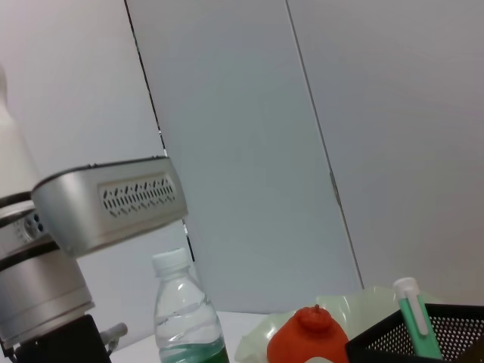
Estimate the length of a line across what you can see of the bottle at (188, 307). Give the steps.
Actual size ≈ 5.4 cm
Edge pixels: (154, 315), (212, 303)
Size in pixels = √((212 - 154)² + (315 - 303)²) = 59 px
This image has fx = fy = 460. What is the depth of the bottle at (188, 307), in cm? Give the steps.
Depth = focal length · actual size / size in pixels = 460 · 5.4 / 59 = 42.1 cm
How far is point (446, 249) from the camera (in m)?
0.54
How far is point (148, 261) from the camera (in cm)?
90.0
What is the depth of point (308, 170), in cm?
67.7
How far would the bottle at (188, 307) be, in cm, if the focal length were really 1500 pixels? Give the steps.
Depth = focal length · actual size / size in pixels = 1500 · 5.4 / 59 = 137.3 cm
